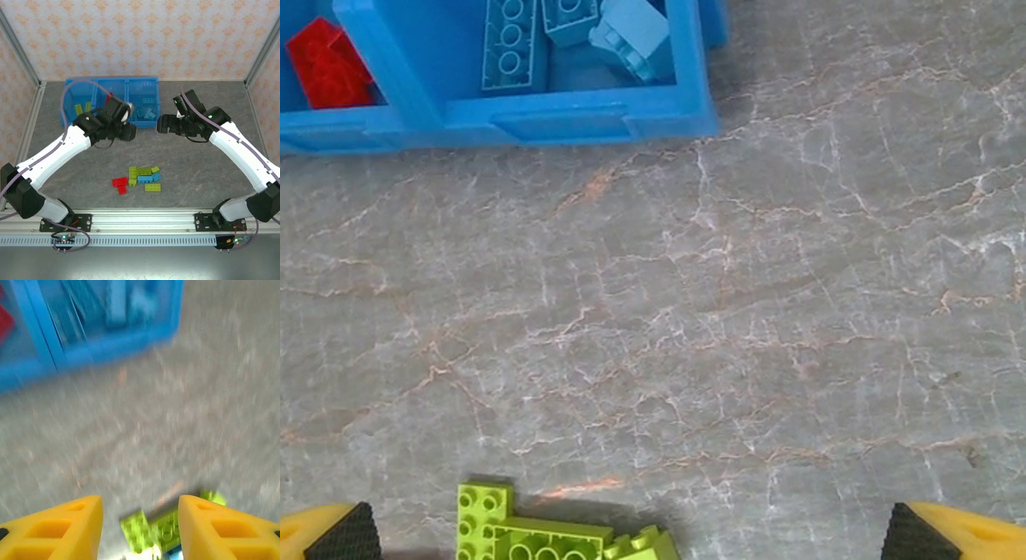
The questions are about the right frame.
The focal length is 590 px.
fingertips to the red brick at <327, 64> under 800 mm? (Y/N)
Y.
